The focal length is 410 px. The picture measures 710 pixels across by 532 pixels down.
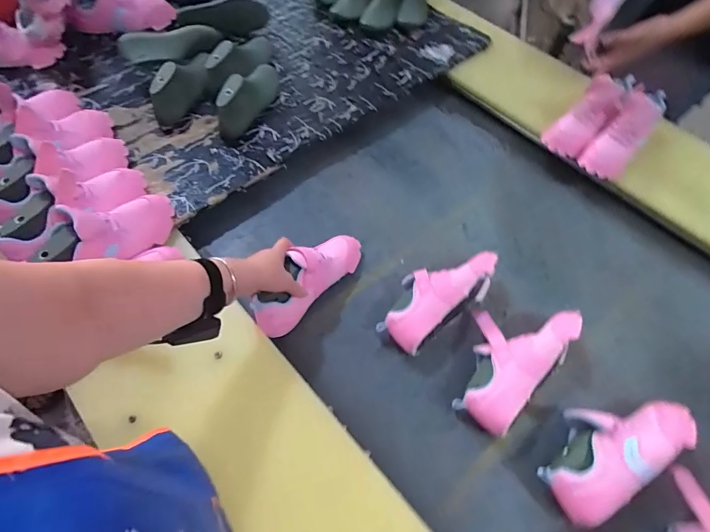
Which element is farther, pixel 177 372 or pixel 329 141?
pixel 329 141

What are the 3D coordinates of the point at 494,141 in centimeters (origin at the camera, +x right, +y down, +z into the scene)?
(33.8, -30.3, 100.2)

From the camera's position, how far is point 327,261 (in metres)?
0.707

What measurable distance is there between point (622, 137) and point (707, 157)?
7.65 inches

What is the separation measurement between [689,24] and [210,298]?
3.680 ft

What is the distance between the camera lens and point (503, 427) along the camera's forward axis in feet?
1.985

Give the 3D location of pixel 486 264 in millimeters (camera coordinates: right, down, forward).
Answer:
(230, -3, 722)

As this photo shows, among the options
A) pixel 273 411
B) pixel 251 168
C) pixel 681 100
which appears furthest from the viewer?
pixel 681 100

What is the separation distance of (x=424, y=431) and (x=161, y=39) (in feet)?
3.217

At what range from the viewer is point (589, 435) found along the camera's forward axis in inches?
23.21

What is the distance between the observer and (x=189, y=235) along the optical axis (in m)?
0.774

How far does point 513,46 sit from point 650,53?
334 millimetres

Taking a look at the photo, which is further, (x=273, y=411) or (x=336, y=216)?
(x=336, y=216)

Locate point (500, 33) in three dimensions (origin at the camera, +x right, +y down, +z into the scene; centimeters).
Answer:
(40.1, -64.1, 113.7)

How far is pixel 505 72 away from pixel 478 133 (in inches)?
13.42

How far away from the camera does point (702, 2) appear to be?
84.6 cm

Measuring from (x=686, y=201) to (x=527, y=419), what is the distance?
2.124ft

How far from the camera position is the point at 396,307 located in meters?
0.710

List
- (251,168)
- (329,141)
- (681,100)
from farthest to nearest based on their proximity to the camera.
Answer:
(681,100) > (329,141) > (251,168)

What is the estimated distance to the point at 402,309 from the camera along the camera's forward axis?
69.7cm

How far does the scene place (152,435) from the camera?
520 mm

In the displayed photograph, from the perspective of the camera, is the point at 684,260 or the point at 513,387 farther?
the point at 684,260

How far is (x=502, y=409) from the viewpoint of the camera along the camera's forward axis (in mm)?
611
